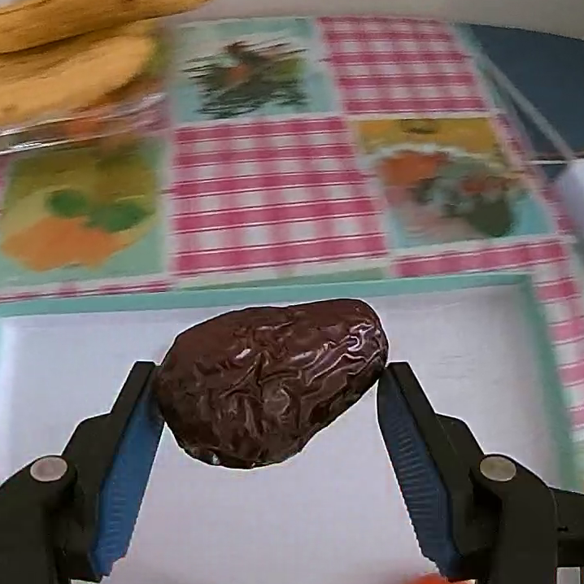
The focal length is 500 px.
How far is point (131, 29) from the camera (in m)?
0.296
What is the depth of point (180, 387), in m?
0.104
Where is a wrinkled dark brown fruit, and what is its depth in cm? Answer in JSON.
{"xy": [249, 382], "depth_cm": 10.3}
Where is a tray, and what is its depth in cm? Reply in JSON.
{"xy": [307, 540], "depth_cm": 20.6}
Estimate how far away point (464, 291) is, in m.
0.254
